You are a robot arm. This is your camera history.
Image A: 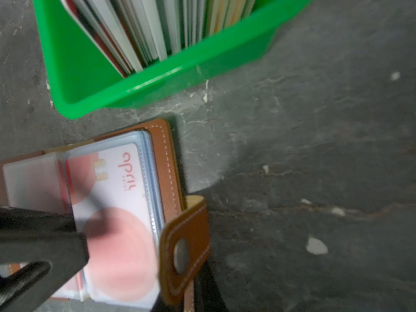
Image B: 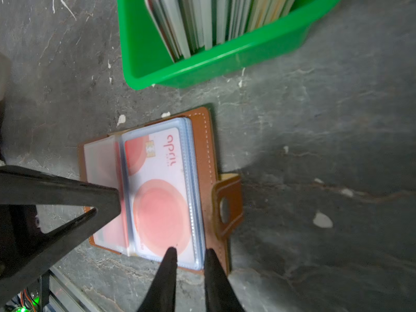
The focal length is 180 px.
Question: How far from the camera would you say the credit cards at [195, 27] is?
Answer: ~89 mm.

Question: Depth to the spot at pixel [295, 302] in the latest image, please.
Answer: ~100 mm.

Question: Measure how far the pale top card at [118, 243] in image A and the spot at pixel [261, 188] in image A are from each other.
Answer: ~84 mm.

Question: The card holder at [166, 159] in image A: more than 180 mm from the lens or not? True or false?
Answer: False.

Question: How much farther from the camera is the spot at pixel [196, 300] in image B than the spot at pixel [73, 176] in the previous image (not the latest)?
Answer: 25 mm.

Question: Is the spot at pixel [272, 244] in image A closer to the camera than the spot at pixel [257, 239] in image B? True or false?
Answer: True.

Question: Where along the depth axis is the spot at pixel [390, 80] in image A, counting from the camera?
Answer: ~71 mm.

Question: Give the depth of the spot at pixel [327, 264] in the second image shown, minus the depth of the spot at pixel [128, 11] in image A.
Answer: 37 mm.

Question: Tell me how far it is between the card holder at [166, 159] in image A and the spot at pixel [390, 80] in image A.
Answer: ~95 mm.

